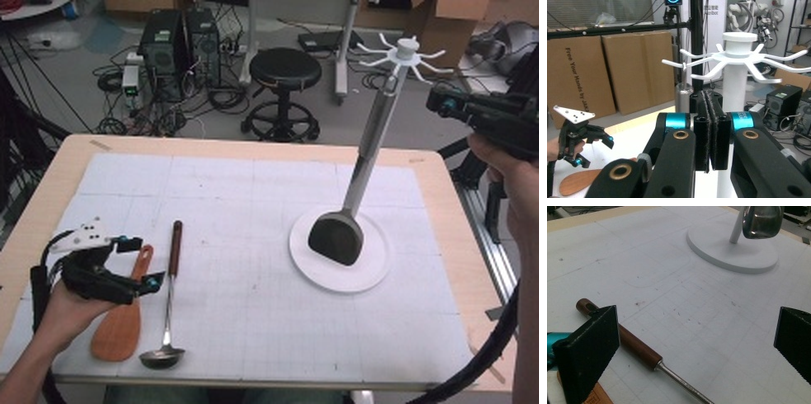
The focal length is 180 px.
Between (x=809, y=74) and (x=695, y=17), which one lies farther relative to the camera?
(x=809, y=74)

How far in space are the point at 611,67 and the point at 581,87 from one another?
0.390 metres

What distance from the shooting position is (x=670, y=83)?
2456mm

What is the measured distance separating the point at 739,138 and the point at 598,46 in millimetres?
2156

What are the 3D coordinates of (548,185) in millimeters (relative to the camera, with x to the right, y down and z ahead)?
(-400, 264, 560)

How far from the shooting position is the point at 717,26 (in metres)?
2.515

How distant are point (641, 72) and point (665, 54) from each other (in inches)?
15.08

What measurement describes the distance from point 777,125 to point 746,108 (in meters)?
0.542

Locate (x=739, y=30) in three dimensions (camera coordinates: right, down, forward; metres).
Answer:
(0.966, -1.111, 2.843)

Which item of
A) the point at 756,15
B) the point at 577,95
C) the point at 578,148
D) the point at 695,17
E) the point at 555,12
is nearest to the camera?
the point at 578,148

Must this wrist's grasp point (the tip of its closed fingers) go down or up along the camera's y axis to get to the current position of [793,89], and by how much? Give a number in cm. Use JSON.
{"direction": "up", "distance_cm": 10.4}

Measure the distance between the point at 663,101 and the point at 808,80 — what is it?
1.908m

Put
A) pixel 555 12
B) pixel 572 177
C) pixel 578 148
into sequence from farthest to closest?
pixel 555 12, pixel 572 177, pixel 578 148

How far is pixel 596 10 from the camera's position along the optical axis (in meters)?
2.484

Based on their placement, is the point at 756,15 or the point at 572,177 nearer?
the point at 572,177

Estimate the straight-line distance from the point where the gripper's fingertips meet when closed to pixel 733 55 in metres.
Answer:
0.056

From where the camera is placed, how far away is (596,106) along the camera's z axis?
7.051ft

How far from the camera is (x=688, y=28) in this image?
1525 millimetres

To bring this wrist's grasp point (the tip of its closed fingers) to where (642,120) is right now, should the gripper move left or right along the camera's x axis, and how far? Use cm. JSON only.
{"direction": "left", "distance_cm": 18.7}

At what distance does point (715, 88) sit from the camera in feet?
9.424

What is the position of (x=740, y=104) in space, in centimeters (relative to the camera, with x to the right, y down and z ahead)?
(5.5, 0.5, 15.8)

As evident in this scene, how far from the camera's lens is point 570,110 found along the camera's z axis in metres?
0.476

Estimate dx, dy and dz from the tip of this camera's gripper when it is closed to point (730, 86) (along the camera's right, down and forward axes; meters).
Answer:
(0.030, -0.019, 0.037)

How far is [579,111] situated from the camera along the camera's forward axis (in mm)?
487

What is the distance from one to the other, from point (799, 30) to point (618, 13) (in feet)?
9.517

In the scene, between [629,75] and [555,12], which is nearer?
[629,75]

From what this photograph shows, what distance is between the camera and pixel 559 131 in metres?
2.036
